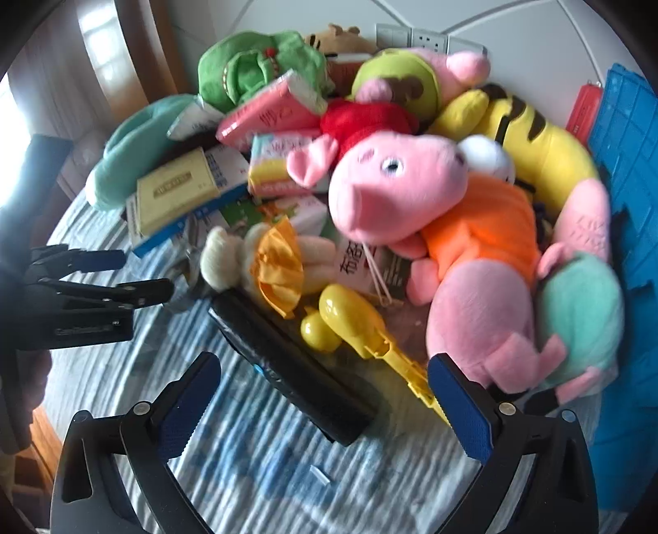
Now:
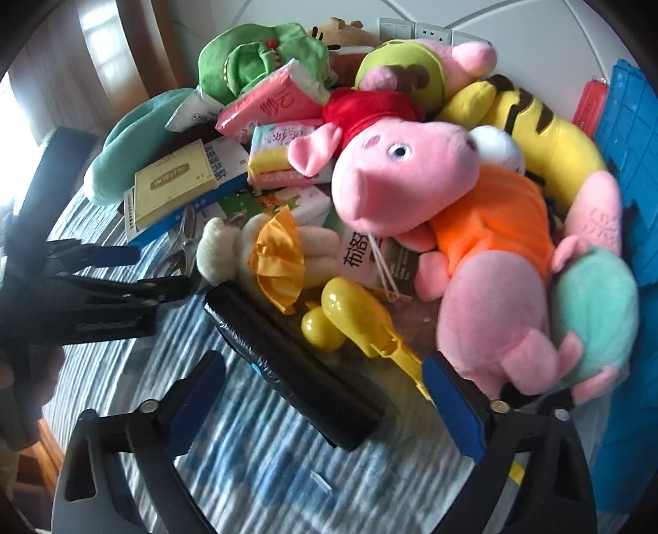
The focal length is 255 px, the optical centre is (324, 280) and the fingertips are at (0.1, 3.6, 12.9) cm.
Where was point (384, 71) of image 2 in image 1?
[379, 83]
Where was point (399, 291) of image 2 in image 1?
[391, 296]
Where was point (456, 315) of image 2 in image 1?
[443, 320]
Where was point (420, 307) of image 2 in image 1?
[411, 312]
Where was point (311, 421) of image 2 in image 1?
[310, 417]
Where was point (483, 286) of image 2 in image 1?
[468, 293]
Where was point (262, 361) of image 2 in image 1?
[265, 362]
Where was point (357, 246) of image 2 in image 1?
[353, 254]
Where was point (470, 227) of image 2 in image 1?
[458, 237]
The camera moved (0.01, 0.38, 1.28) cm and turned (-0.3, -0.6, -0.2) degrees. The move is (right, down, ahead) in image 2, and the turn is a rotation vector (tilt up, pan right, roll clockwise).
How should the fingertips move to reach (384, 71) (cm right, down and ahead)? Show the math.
In image 1: (379, 83)
Lens distortion: too large to triangulate
Depth by eye ≈ 17.9 cm
Right of the camera ≈ 5.8 cm
Down from the camera ≈ -20.3 cm
Offset = (right, down, depth) - fingertips = (5.8, -20.3, 17.9) - (0.1, 3.6, 12.9) = (5.7, -23.9, 5.0) cm
Between the fingers? no
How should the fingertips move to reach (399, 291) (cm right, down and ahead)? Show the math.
In image 1: (391, 296)
Lens distortion: small
Without the rotation = (391, 296) rotated by (0.3, 0.6, 0.2) degrees = (394, 295)
Disparity in x = 394 - 399 = -5 px, too small to triangulate
Depth by eye ≈ 17.7 cm
Right of the camera ≈ 5.4 cm
Down from the camera ≈ 0.8 cm
Offset = (right, down, depth) - fingertips = (5.4, 0.8, 17.7) - (0.1, 3.6, 12.9) = (5.3, -2.8, 4.8) cm
Between the fingers? no
